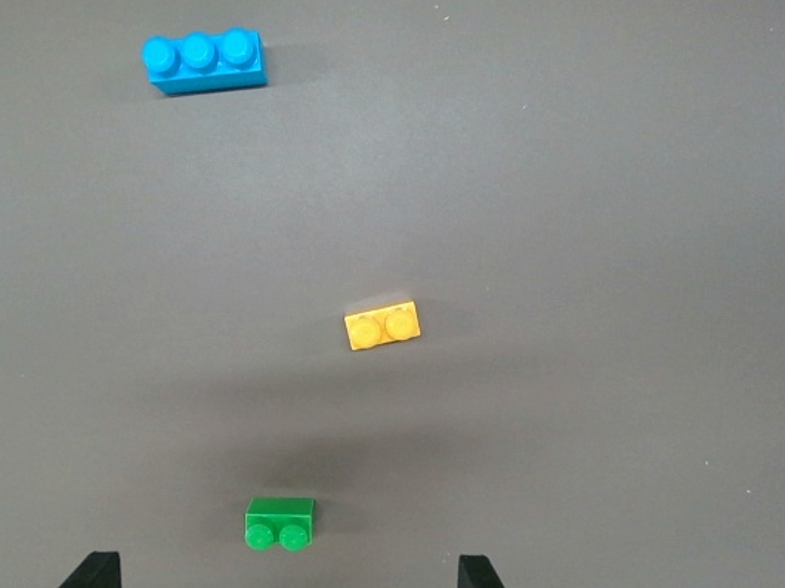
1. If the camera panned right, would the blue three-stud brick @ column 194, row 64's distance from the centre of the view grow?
yes
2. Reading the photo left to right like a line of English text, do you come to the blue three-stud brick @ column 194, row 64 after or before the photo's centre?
before
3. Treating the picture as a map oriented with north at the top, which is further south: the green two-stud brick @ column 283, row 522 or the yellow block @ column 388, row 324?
the green two-stud brick
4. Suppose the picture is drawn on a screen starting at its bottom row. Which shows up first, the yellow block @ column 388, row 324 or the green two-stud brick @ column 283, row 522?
the green two-stud brick
